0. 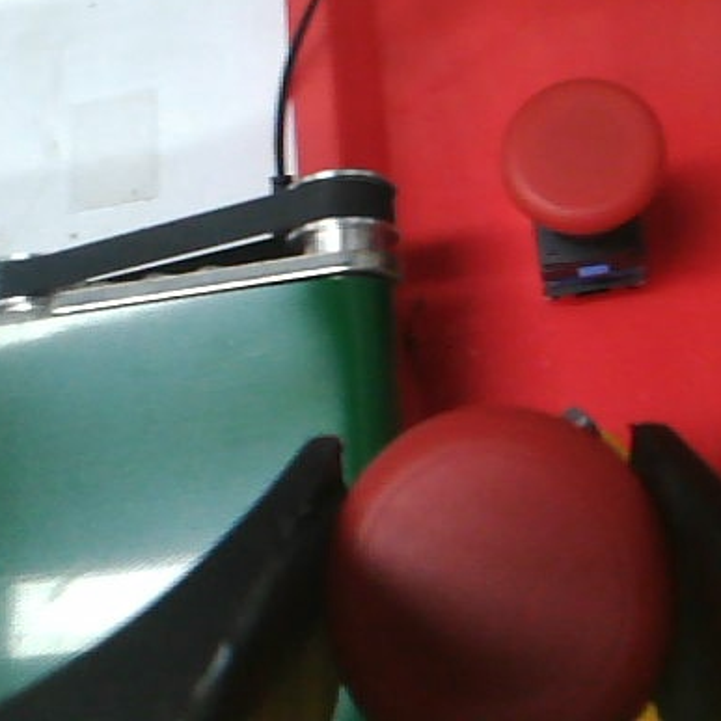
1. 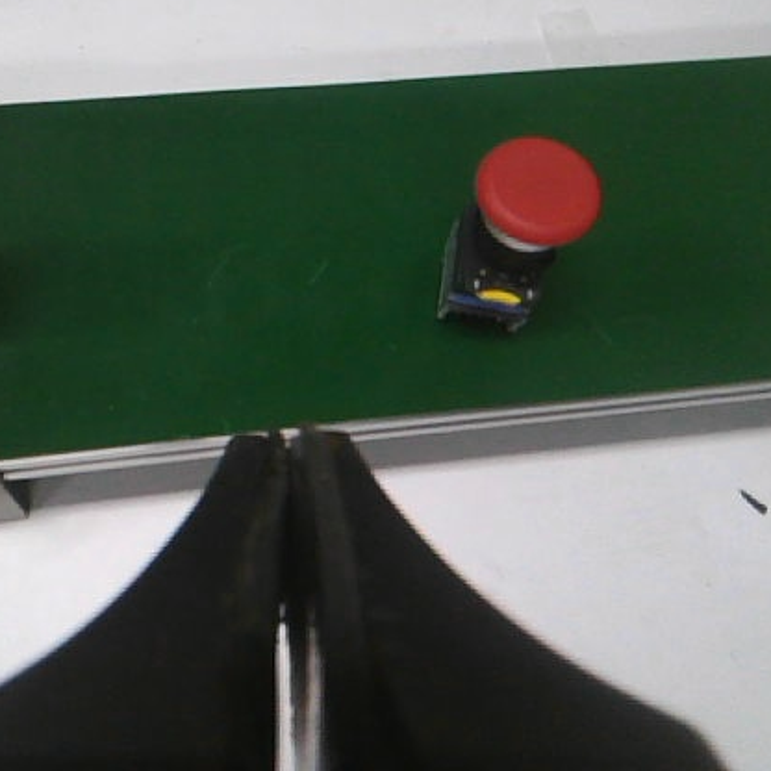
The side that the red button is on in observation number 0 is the right.
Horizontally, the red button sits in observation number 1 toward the right.
